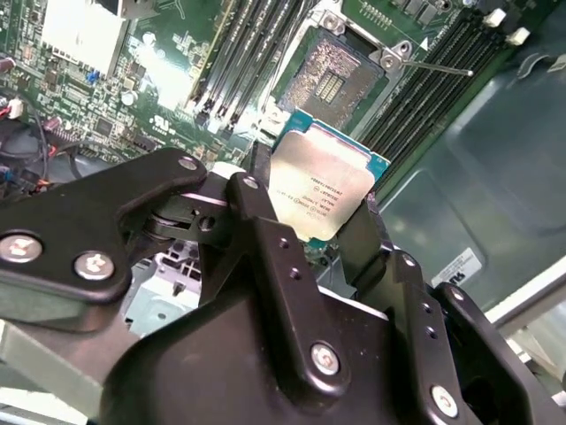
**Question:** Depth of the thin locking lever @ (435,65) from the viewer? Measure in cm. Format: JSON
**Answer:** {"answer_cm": 22.2}

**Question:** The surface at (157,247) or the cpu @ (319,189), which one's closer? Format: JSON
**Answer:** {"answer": "surface at (157,247)"}

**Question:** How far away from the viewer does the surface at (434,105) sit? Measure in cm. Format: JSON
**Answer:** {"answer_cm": 24.7}

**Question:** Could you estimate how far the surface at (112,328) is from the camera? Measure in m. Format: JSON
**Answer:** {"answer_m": 0.064}

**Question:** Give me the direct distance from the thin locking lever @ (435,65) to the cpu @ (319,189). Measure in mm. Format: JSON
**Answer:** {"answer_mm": 140}

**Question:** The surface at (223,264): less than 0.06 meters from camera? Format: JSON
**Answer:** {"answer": false}

